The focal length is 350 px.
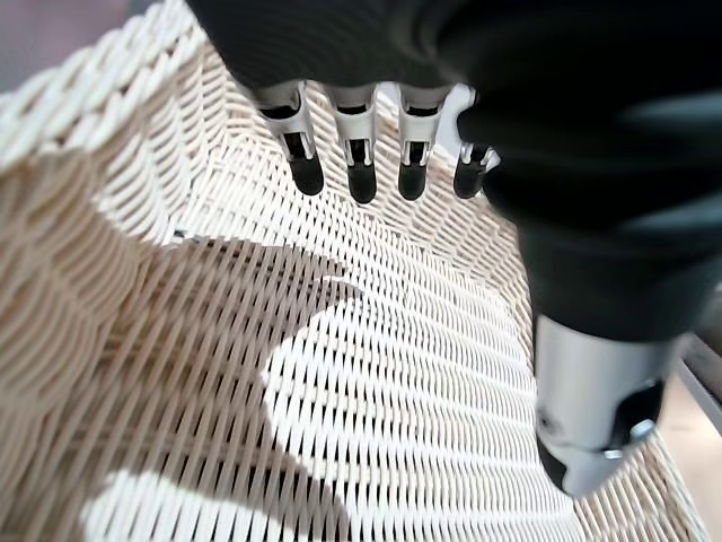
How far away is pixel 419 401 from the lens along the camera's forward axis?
0.678 ft

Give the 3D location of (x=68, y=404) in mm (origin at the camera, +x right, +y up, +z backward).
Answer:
(-97, -37, -114)

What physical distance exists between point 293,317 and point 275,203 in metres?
0.08

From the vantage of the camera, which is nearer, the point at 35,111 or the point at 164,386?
the point at 35,111

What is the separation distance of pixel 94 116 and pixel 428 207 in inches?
8.30

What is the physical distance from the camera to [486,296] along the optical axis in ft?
1.05

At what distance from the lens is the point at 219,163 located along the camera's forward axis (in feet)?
0.67

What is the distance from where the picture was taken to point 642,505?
23.3 centimetres

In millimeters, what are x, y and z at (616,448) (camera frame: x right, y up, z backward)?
(49, -31, -70)

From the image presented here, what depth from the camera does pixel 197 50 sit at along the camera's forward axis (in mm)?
147

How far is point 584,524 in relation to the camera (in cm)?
23.8

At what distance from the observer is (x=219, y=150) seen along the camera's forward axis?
0.21 m

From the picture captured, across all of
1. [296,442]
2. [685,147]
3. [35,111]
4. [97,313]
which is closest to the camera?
[685,147]

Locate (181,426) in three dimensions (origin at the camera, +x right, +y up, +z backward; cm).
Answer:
(-6.9, -4.9, -13.0)

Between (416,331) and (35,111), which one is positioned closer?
(35,111)

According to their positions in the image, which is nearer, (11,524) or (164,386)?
(11,524)

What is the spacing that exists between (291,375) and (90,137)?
0.12 meters

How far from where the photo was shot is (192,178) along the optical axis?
0.18 m

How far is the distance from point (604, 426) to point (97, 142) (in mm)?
137

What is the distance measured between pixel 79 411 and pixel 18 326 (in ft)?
0.14

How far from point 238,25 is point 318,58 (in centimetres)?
1.5

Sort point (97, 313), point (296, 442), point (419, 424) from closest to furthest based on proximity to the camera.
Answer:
point (97, 313) → point (296, 442) → point (419, 424)

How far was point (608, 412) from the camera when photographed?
0.07 metres
